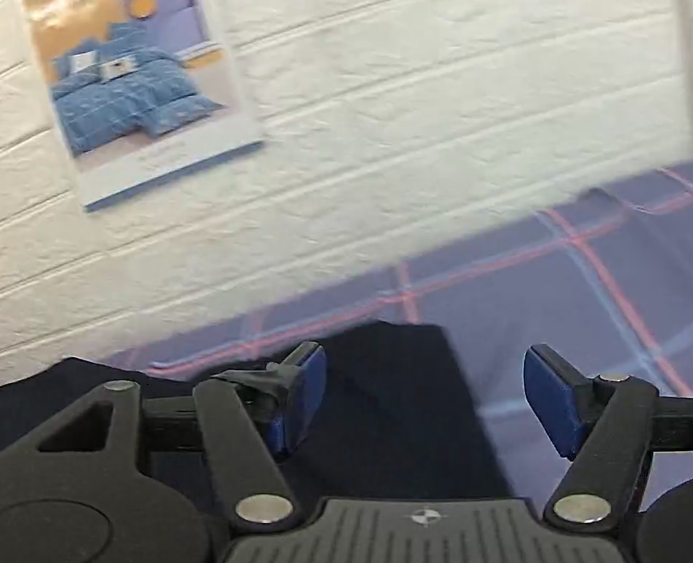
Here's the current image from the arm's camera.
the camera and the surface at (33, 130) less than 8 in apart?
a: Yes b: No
b
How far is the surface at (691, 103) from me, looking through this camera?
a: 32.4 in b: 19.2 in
b
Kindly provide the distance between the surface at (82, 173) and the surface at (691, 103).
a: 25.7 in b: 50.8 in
a
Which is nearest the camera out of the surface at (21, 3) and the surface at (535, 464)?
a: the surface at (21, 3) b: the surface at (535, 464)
b
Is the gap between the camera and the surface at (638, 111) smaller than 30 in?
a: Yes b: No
a
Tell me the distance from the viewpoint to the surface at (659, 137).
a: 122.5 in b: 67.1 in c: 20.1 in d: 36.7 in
c
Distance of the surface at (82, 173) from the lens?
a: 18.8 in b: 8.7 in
a
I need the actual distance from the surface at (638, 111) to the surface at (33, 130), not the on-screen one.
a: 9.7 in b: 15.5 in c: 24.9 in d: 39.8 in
c
